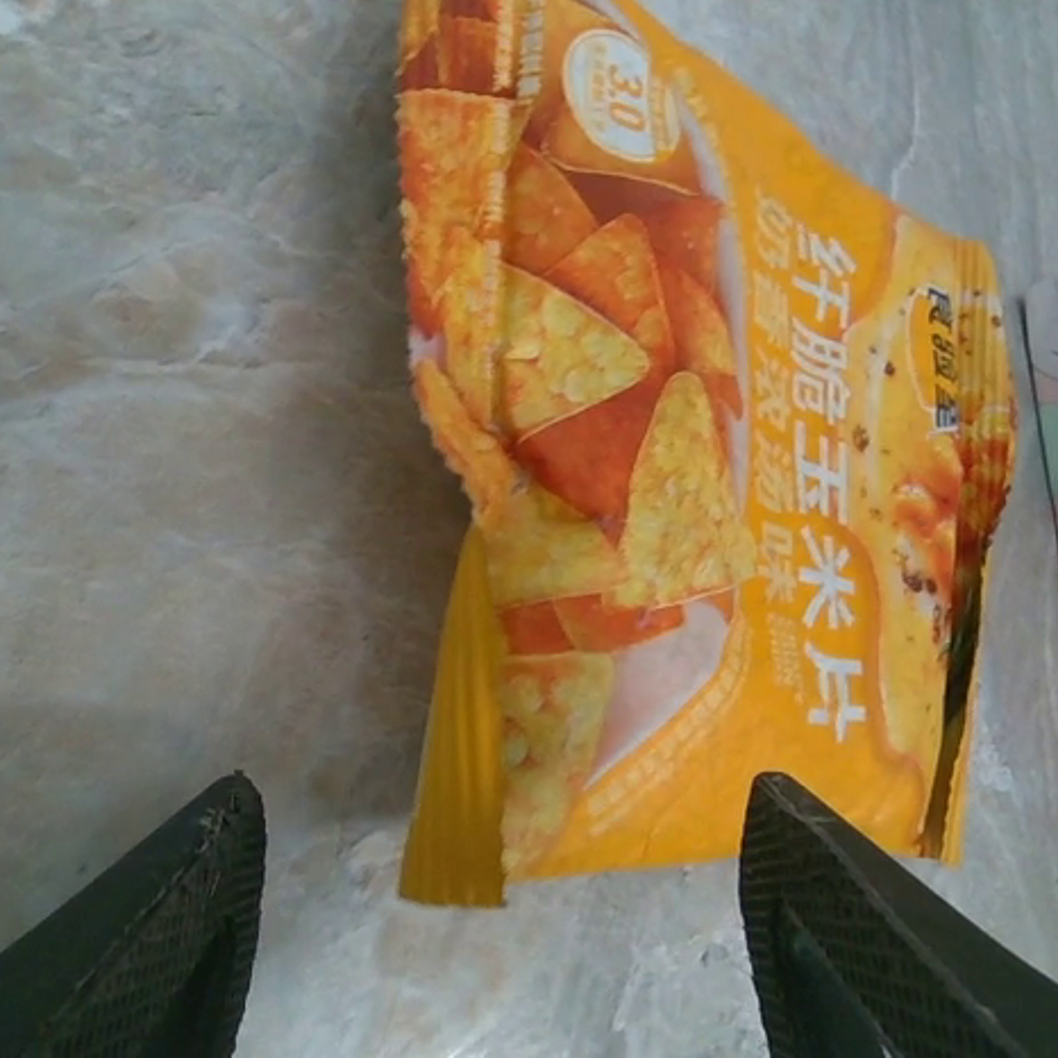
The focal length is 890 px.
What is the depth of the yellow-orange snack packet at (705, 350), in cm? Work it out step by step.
Physical size ≈ 12.4 cm
Endpoints: (704, 58), (709, 859)
Size in pixels = √((709 - 704)² + (859 - 58)²) = 801 px
Depth = focal length · physical size / size in pixels = 890 · 12.4 / 801 = 13.8 cm
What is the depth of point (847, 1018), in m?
0.08
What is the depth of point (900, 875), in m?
0.07
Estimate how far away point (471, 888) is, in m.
0.10
